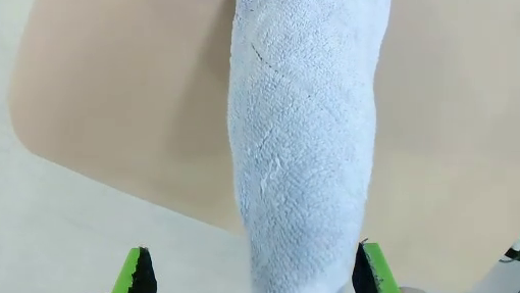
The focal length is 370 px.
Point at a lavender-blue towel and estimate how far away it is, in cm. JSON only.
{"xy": [313, 109], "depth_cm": 14.0}
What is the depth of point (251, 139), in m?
0.145
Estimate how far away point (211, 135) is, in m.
0.282
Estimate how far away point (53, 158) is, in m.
0.277
